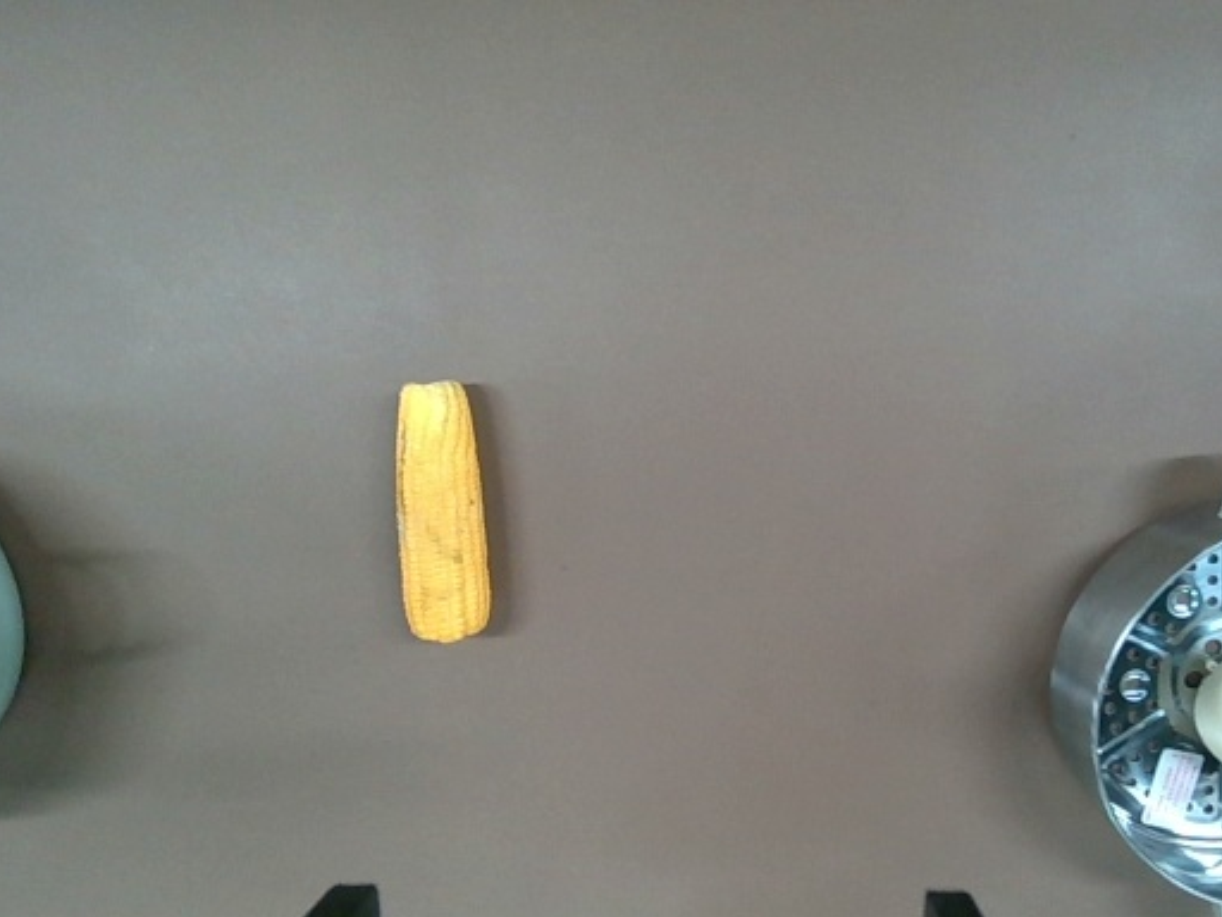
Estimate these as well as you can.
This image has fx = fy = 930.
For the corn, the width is 0.049 m.
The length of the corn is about 0.153 m.
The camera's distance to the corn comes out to 0.546 m.
